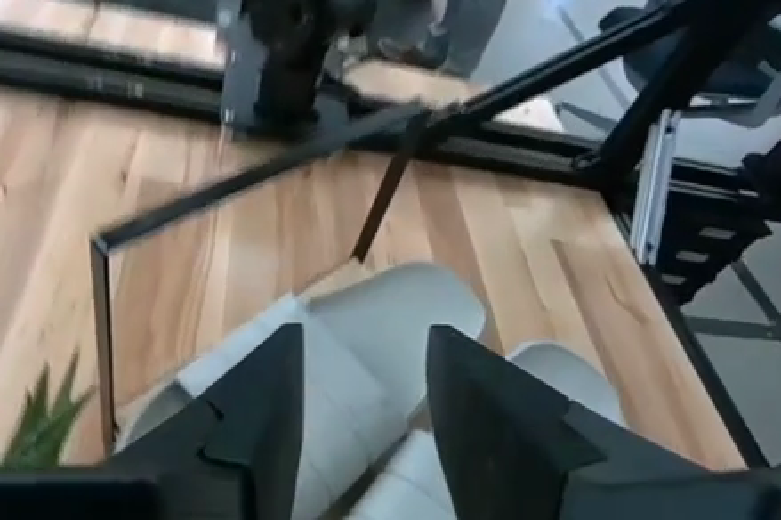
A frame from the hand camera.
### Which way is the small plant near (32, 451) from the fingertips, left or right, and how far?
173 mm to the left.

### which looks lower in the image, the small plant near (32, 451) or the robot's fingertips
The small plant near (32, 451).

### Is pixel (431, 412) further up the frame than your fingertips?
No.

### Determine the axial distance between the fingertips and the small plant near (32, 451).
Approximately 166 mm.

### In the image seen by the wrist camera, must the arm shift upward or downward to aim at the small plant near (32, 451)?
Down.

